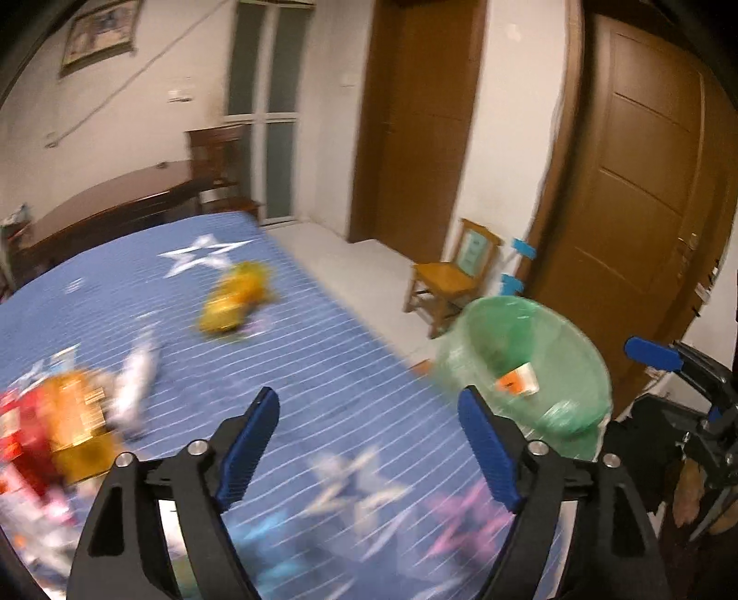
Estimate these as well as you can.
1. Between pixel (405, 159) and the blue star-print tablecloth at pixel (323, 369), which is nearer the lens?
the blue star-print tablecloth at pixel (323, 369)
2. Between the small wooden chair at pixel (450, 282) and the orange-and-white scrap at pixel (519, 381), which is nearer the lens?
the orange-and-white scrap
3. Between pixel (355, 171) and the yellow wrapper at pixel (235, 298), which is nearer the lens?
the yellow wrapper at pixel (235, 298)
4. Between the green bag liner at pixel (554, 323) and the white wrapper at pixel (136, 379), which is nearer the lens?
the white wrapper
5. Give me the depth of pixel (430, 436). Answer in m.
Close to 0.215m.
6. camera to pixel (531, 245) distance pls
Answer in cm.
Its depth is about 107.4cm.
